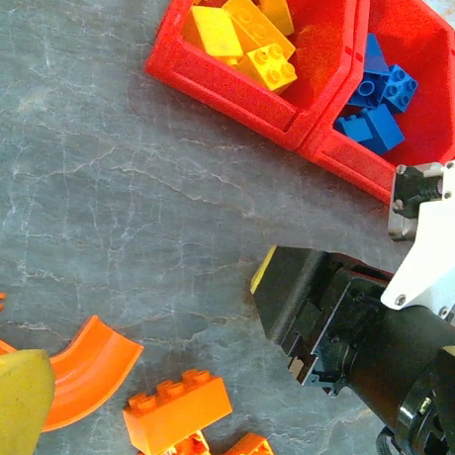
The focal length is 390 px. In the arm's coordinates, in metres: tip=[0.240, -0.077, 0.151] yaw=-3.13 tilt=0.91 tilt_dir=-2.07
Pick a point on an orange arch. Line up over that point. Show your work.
Orange arch: at (98, 360)
Spot straight below the gripper: (108, 358)
Error right in the picture ≈ -0.005 m
Error up in the picture ≈ 0.000 m
Picture right, in the arm's axes = (cos(yaw), sin(yaw)) = (cos(-3.13), sin(-3.13)) = (-1.000, -0.012)
Picture up, in the arm's axes = (-sin(yaw), cos(yaw)) = (0.012, -1.000)
Move = error right · picture right + error up · picture up = -0.005 · (-1.000, -0.012) + 0.000 · (0.012, -1.000) = (0.005, 0.000) m
New position = tip + move = (0.240, -0.077) + (0.005, 0.000) = (0.245, -0.077) m
Length of the move = √(0.005² + 0.000²) = 0.005 m
Already lined up (within 0.02 m)? 0.005 < 0.02, so yes
